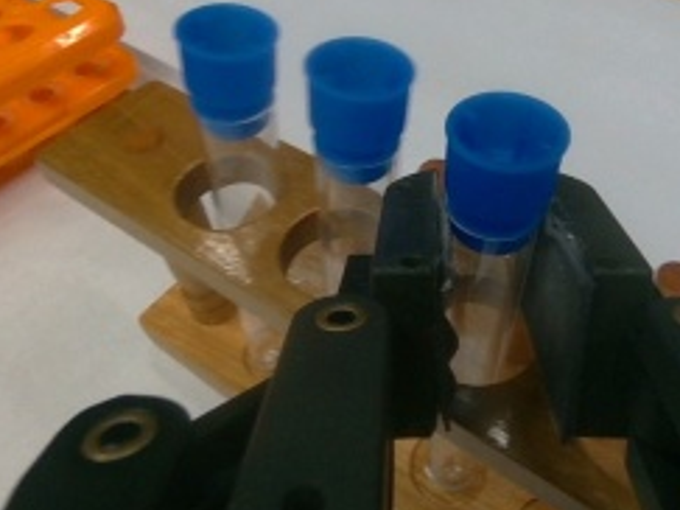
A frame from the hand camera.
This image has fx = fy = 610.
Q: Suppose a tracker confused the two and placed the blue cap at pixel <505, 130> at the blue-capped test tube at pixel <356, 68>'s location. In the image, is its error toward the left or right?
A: left
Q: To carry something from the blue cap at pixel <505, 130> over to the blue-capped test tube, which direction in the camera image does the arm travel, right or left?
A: left
